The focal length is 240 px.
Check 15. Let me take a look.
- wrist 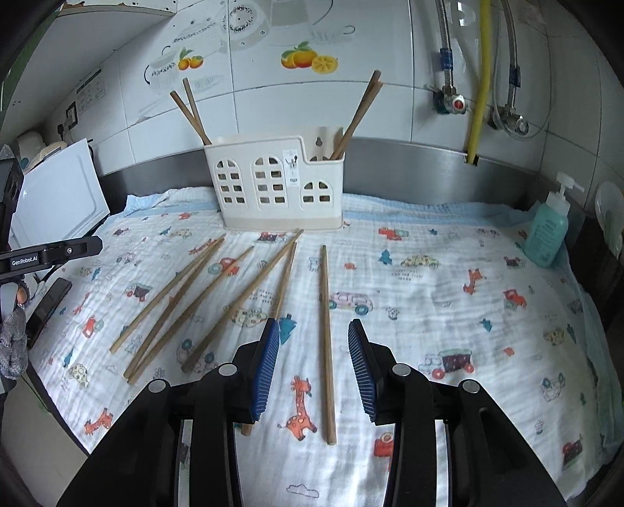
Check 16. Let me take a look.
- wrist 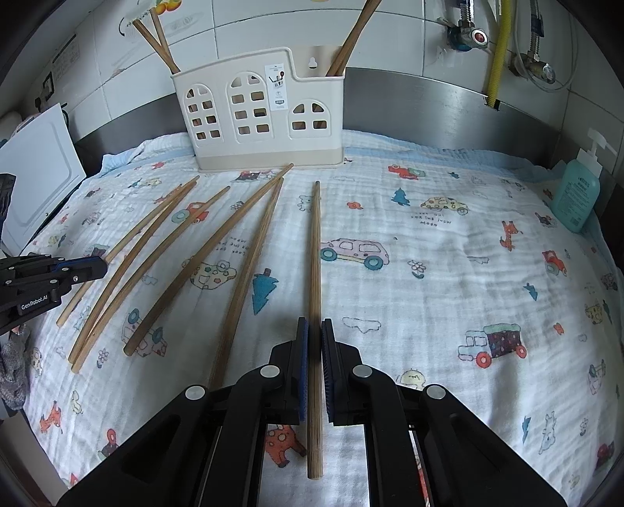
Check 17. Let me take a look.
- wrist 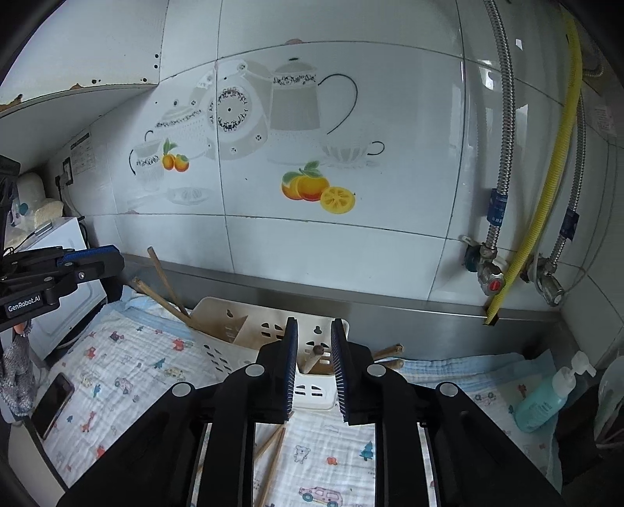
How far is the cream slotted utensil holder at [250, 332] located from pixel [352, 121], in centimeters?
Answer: 29.4 centimeters
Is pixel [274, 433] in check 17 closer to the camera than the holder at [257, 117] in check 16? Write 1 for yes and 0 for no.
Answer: 0
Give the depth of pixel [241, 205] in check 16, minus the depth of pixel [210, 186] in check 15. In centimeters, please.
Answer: -24.9 centimeters
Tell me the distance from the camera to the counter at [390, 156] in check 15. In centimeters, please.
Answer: 37.3 centimeters
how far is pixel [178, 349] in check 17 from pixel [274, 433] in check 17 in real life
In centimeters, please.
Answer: 24.3 centimeters
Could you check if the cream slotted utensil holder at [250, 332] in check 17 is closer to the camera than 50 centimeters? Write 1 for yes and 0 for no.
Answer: 1
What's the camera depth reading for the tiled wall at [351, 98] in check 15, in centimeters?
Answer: 34.0 centimeters
